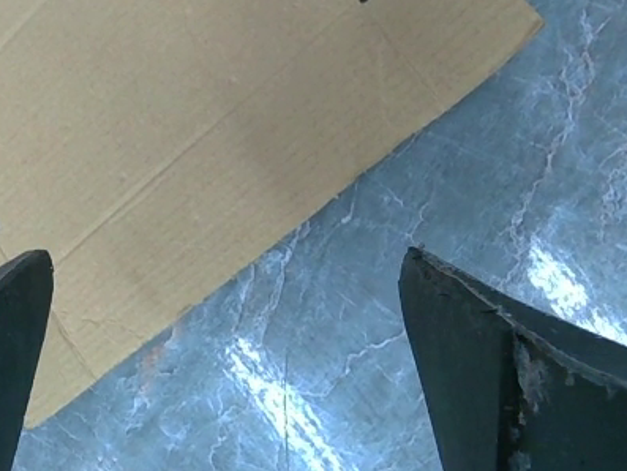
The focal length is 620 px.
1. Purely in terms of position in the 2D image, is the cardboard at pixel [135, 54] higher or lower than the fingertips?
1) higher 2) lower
1)
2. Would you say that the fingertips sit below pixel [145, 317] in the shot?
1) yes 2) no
2)
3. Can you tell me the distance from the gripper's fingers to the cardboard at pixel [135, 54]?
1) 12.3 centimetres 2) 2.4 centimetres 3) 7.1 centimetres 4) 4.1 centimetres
1)
